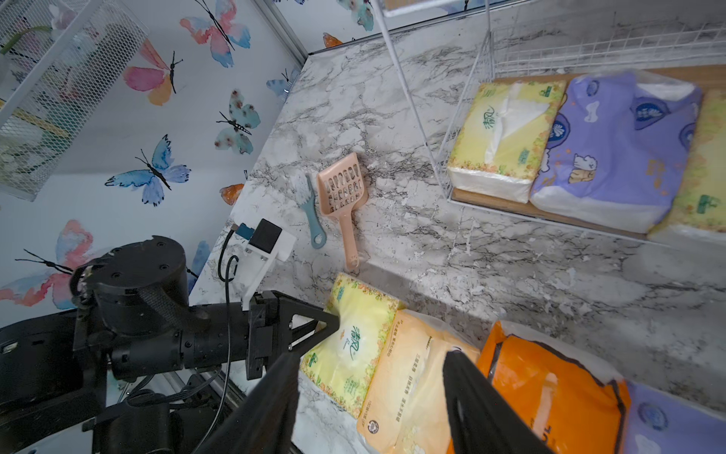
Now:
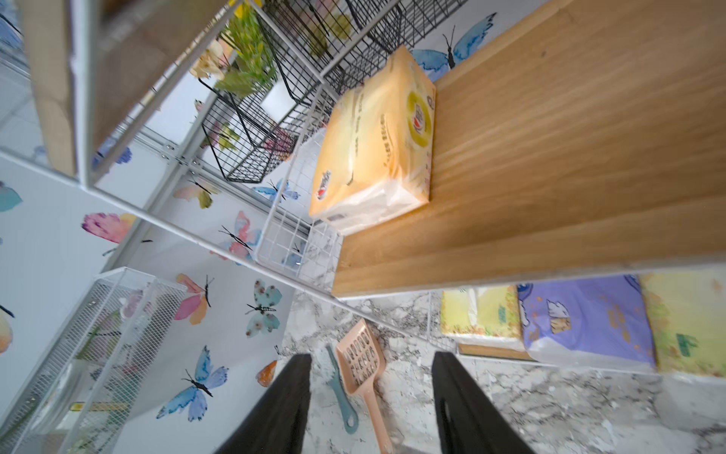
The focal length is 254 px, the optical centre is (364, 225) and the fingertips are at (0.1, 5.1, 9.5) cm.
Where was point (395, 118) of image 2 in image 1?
out of view
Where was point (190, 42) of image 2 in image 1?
out of view
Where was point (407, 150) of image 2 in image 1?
out of view
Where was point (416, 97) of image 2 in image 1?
out of view
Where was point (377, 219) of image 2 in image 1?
out of view
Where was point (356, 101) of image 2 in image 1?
out of view
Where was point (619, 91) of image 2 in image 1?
out of view
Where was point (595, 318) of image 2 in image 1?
[629, 167]
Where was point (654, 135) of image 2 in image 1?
out of view
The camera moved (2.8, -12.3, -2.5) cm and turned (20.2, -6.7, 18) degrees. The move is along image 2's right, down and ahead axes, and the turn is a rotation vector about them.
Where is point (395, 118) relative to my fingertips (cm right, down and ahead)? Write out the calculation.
Match in image 1: out of view, so can't triangulate
Depth by eye: about 17.4 cm
Right of the camera: about 2.1 cm
Down from the camera: about -6.9 cm
Offset = (right, down, depth) - fingertips = (2.1, -6.9, 17.4) - (0.1, 5.1, 9.5) = (2.0, -12.0, 7.9) cm
Between the fingers? no
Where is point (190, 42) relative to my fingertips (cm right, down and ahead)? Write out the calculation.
Match in image 1: out of view, so can't triangulate
Depth by eye: about 16.3 cm
Right of the camera: about -11.2 cm
Down from the camera: about -11.0 cm
Offset = (right, down, depth) - fingertips = (-11.2, -11.0, 16.3) - (0.1, 5.1, 9.5) = (-11.3, -16.1, 6.8) cm
Between the fingers? no
